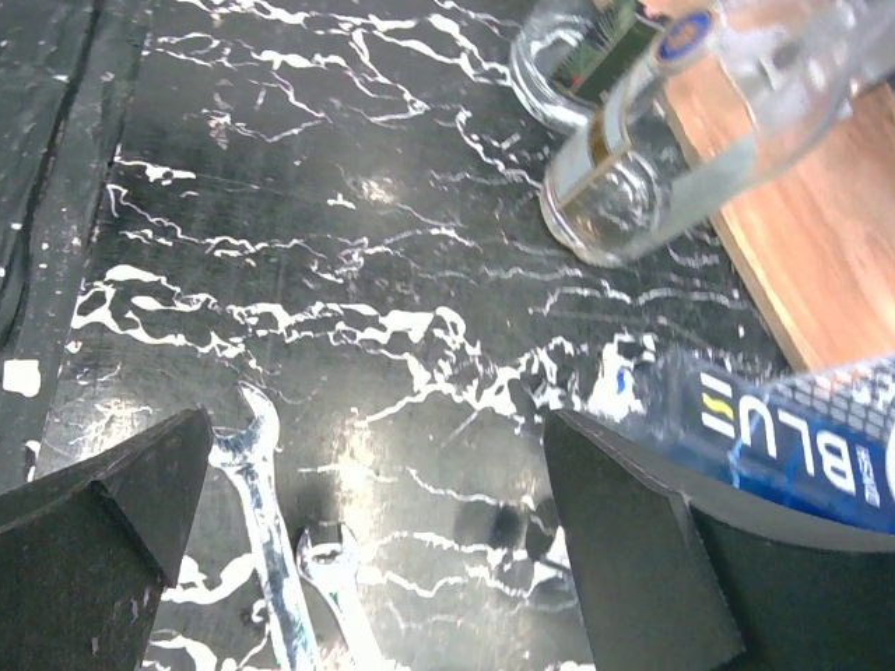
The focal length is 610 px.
Which horizontal direction in the frame leads the bottle near (x=755, y=63) to the wrench near (x=241, y=455)? Left
With a forward move of 50mm, do the fingertips end up short of where they'd be level with the wrench near (x=241, y=455)? Yes
Is the bottle near (x=755, y=63) down or up from the wrench near (x=241, y=455), going by the image? Up
